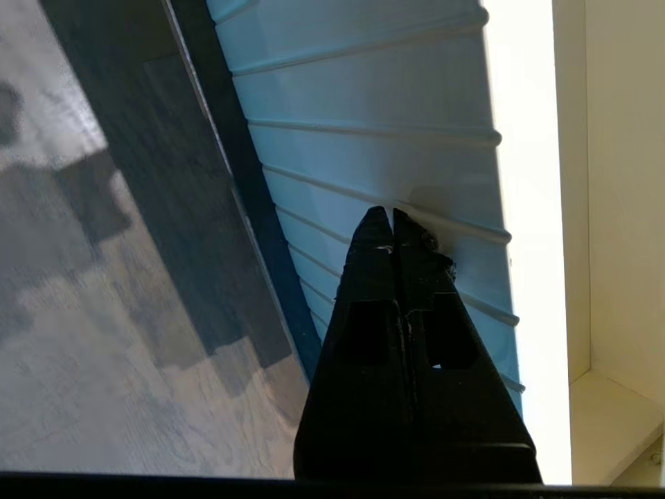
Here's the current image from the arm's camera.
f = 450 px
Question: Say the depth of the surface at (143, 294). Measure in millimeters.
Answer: 469

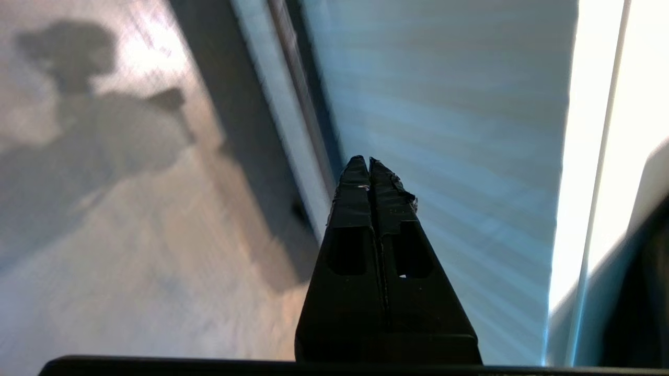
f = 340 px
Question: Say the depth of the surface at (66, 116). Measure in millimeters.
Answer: 375

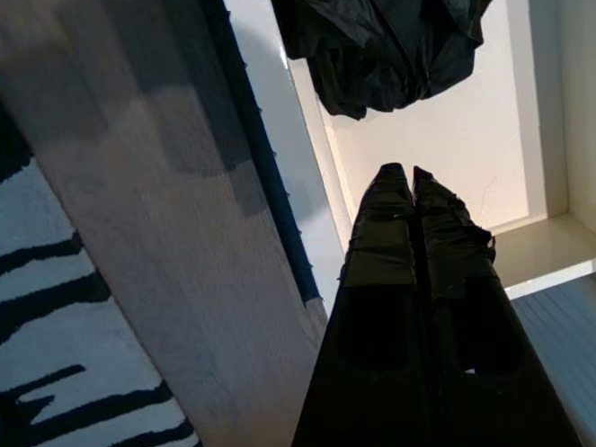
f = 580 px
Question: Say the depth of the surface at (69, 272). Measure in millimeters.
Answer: 733

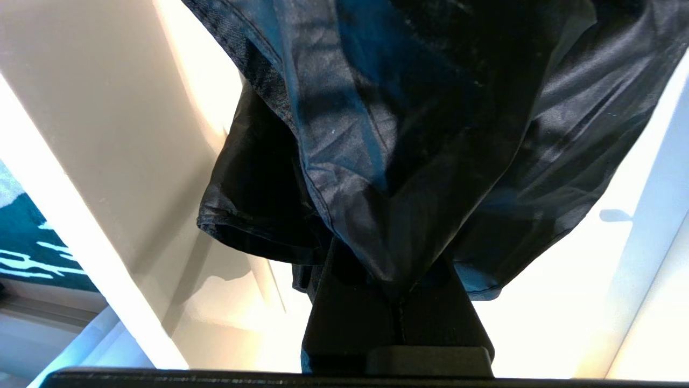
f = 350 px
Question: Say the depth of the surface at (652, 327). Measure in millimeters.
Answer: 185

